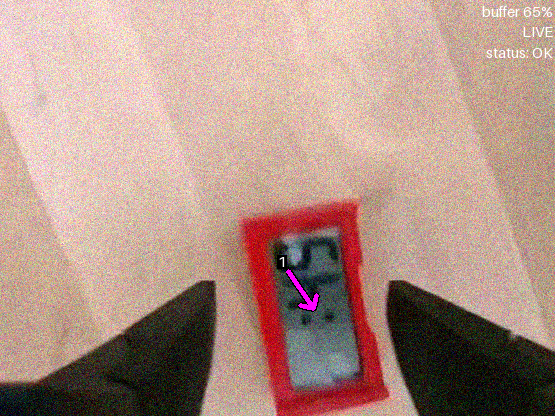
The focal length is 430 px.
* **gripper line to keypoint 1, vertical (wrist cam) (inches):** 0.7 down
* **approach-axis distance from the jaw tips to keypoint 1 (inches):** 0.8
